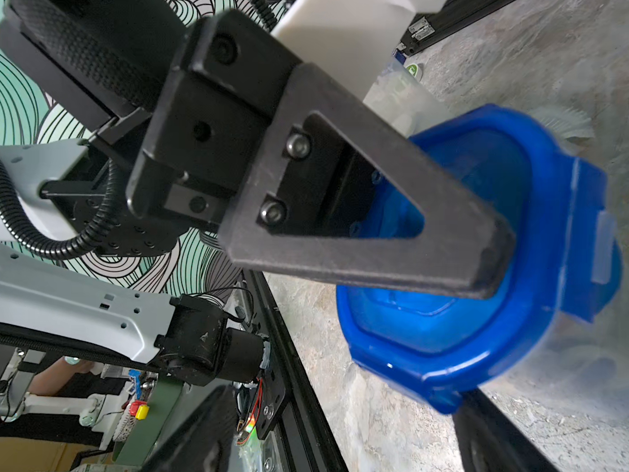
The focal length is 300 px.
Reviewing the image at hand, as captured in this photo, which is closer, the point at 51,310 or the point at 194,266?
the point at 51,310

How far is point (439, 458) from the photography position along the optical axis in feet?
0.673

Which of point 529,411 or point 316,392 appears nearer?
point 529,411

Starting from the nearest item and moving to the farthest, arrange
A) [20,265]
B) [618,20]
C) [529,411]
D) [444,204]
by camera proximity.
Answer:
1. [444,204]
2. [529,411]
3. [618,20]
4. [20,265]

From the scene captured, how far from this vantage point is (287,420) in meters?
0.357

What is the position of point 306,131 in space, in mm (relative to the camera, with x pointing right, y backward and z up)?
(-2, -96, 31)

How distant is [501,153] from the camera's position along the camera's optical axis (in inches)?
3.20

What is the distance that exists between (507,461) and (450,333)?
0.027 meters

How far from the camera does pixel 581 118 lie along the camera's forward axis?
20.5cm

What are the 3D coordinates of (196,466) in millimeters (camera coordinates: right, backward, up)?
(-30, -81, -55)

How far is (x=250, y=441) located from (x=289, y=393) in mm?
93

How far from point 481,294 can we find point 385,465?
236mm

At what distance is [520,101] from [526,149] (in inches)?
9.71

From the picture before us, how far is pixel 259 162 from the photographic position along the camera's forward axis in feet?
0.340

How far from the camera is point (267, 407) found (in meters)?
0.380

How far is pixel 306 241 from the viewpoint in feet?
0.285

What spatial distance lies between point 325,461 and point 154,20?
330 millimetres

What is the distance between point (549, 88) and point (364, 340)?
278mm

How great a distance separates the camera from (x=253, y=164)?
107 mm

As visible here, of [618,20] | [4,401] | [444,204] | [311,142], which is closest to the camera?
[444,204]

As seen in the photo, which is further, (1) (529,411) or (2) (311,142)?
(1) (529,411)

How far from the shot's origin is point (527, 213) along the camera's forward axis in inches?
2.75

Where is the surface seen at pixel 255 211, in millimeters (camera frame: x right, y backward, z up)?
(-18, -100, 7)
